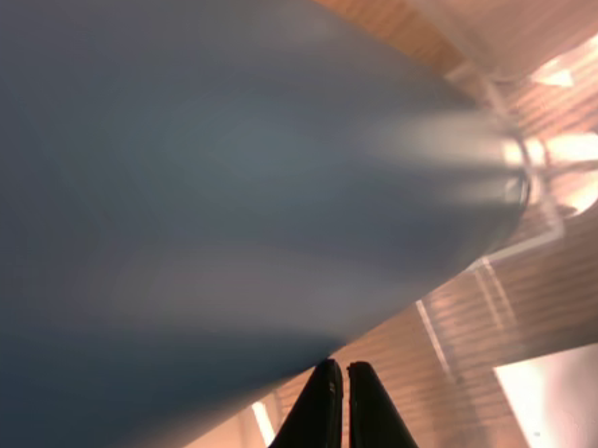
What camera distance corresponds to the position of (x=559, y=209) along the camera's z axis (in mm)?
150

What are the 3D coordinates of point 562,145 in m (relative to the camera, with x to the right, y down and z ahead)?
(0.095, -0.028, 0.147)

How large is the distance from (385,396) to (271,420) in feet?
0.755

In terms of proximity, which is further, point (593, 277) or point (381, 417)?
point (593, 277)

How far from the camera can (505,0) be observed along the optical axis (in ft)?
0.498

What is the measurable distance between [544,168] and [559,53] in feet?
0.134

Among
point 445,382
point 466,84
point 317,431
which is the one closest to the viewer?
point 317,431

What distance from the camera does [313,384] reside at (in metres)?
0.080

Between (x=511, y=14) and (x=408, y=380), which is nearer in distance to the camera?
(x=511, y=14)

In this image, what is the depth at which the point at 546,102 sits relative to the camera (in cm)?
14.9

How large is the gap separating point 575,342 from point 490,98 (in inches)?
3.86

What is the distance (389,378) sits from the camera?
21.6cm

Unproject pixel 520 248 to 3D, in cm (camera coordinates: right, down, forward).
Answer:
(8.6, 0.9, 16.1)

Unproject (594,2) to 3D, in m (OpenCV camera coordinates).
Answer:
(0.098, -0.074, 0.133)

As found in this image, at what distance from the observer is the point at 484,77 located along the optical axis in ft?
0.534

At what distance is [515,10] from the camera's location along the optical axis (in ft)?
0.491

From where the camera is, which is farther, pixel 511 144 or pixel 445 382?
pixel 445 382

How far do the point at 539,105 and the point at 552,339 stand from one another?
89 mm

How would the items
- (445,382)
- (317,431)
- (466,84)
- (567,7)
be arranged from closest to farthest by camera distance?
(317,431) < (567,7) < (466,84) < (445,382)

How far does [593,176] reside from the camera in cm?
14.1

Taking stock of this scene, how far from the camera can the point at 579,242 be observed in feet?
0.482

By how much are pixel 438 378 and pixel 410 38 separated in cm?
15.3
